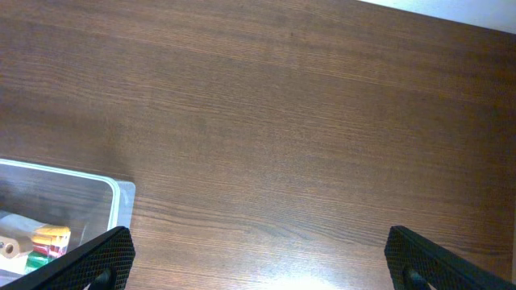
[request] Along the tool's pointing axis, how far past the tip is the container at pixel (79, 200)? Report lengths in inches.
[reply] Looks like 9.5 inches.
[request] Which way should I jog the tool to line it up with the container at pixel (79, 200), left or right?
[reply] Going by the photo, left.
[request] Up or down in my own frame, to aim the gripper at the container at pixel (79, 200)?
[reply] The gripper should go down.
